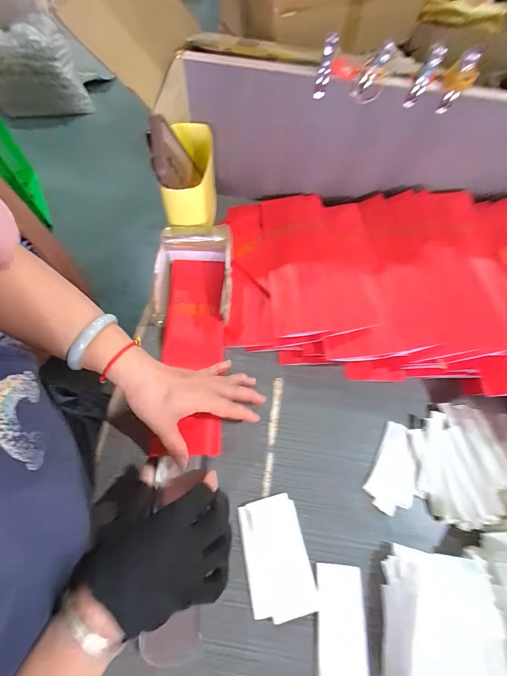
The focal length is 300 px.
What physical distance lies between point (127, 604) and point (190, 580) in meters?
0.05

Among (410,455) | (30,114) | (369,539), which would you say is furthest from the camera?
(30,114)

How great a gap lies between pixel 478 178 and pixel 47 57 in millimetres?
2300

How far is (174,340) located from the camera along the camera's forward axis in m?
0.40

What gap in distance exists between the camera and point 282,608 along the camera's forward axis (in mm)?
299

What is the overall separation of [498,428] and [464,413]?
0.04 metres

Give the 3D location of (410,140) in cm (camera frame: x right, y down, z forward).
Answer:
(22.4, -28.2, 42.3)

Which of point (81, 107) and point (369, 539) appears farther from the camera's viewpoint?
point (81, 107)

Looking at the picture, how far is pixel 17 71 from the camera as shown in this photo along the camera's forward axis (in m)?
1.55

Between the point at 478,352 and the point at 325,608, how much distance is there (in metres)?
0.32

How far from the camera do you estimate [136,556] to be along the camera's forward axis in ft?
0.83

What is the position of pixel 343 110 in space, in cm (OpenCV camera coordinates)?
(12.4, -31.4, 40.5)

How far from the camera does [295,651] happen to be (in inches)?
11.33

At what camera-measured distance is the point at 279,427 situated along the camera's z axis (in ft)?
1.24

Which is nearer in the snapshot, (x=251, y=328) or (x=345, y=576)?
(x=345, y=576)

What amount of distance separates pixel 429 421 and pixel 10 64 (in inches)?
95.68

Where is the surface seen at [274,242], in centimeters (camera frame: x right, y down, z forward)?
(3.3, -15.2, 47.1)

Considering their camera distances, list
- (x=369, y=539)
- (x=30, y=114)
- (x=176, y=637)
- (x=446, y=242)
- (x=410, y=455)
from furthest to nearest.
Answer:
(x=30, y=114), (x=446, y=242), (x=410, y=455), (x=369, y=539), (x=176, y=637)

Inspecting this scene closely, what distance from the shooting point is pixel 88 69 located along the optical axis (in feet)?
5.41

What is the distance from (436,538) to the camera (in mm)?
334

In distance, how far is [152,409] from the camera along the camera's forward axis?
0.31 m

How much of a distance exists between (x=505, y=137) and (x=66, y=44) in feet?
7.24

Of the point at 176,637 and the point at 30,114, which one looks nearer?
the point at 176,637
